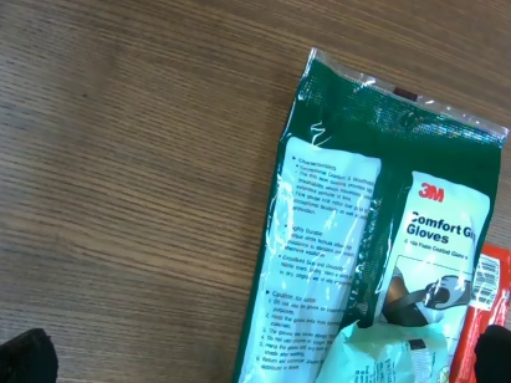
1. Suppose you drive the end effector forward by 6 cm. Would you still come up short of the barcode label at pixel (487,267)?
yes
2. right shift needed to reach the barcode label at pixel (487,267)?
yes
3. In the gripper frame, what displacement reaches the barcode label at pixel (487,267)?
right by 13.1 cm; down by 6.4 cm; forward by 12.8 cm
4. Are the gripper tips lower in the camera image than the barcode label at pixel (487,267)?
yes
